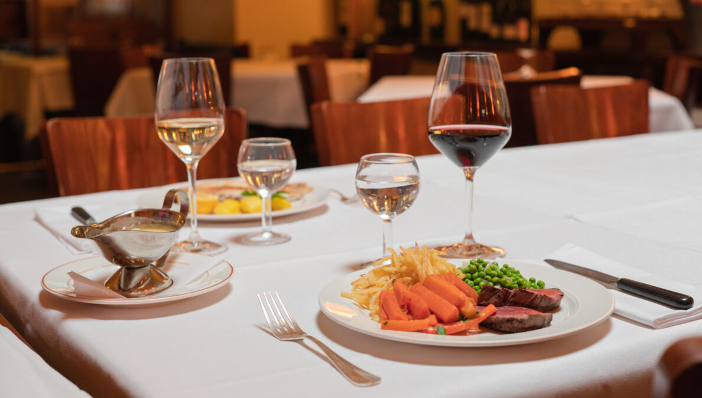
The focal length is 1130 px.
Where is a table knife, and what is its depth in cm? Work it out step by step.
Pixel: (629, 285)
Opposite edges: (543, 260), (692, 304)
Size in pixels = sqrt((692 - 543)^2 + (304 - 260)^2) = 155 px
True size ≈ 15.7 cm
Distance = focal length * true size / size in pixels = 1130 * 15.7 / 155 = 114.5 cm
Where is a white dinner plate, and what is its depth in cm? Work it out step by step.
Pixel: (564, 323)
Opposite edges: (325, 314), (612, 306)
Size in pixels = sqrt((612 - 325)^2 + (314 - 306)^2) = 287 px
True size ≈ 27.1 cm
Distance = focal length * true size / size in pixels = 1130 * 27.1 / 287 = 106.7 cm
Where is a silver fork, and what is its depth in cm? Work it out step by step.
Pixel: (295, 333)
Opposite edges: (256, 294), (374, 385)
Size in pixels = sqrt((374 - 256)^2 + (385 - 294)^2) = 149 px
True size ≈ 14.0 cm
Distance = focal length * true size / size in pixels = 1130 * 14.0 / 149 = 106.2 cm
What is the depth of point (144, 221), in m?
1.225
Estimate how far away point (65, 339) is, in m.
1.093
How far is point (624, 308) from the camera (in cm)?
111.5
